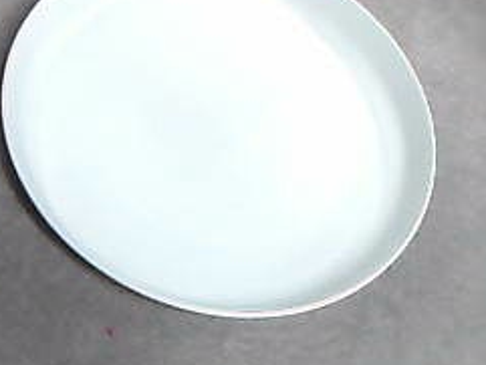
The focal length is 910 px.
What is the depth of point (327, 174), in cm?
40.7
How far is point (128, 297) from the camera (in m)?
0.353
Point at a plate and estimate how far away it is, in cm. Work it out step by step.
Pixel: (222, 138)
Edges: (7, 68), (429, 188)
Apparent size = sqrt((429 - 7)**2 + (188 - 68)**2) = 439 px
Physical size ~ 18.7 cm
Depth = focal length * physical size / apparent size = 910 * 18.7 / 439 = 38.8 cm
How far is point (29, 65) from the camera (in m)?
0.379
